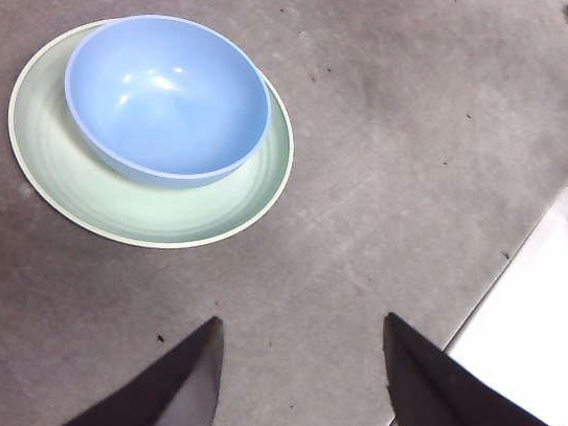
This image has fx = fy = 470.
**Which half of the picture (left or right) would you mask so that the blue bowl near (167,99) disappears?**
left

**Looking at a transparency of this image from the side where it reads correctly, is the blue bowl near (167,99) to the left or right?**
left

